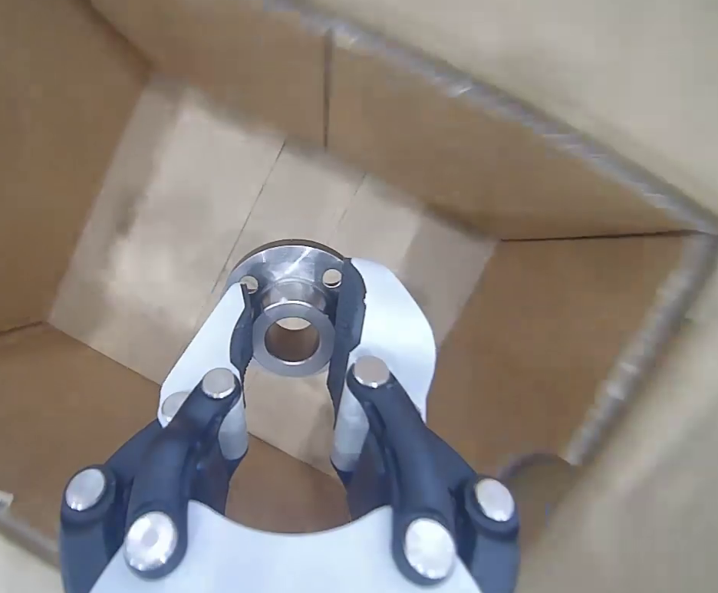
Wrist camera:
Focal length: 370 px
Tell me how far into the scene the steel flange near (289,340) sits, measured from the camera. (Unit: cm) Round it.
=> 13 cm
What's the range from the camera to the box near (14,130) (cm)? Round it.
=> 17 cm
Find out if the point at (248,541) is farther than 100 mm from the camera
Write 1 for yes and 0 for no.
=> 0
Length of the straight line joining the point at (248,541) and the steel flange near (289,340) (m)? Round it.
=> 0.08 m
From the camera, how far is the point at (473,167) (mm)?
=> 182 mm
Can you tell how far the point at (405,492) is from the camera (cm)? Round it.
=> 7 cm
